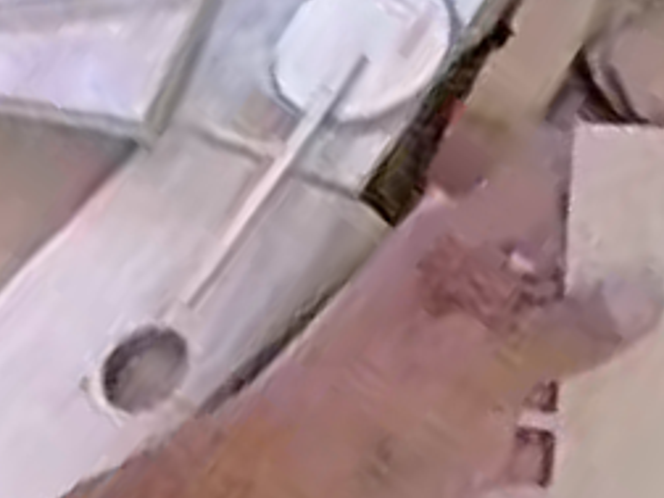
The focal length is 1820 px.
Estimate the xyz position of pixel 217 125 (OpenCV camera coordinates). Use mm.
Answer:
(-46, -50, 730)

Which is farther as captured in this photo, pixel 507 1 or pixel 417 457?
pixel 507 1

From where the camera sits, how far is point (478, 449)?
20.76 inches

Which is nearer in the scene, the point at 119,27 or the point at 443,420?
the point at 443,420

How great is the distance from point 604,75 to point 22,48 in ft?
0.794

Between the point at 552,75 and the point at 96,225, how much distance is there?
19.9cm

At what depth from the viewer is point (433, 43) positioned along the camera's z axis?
708 mm

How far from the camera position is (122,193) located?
0.736 m

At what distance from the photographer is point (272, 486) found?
1.554ft

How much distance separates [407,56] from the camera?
2.330 ft

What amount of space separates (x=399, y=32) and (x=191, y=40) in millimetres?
91

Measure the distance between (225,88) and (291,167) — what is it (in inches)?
2.43

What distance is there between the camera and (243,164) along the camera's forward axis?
715mm

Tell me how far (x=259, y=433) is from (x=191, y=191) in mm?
262

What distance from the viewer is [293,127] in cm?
71.3

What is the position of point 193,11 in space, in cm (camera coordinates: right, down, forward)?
(-5.7, -9.8, 75.2)

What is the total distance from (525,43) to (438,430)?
30.4 centimetres

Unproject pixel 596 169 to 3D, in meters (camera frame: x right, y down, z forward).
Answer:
(0.076, -0.023, 0.518)

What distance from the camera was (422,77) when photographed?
0.704 m

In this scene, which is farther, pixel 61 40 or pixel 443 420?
pixel 61 40

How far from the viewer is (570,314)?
50.4cm
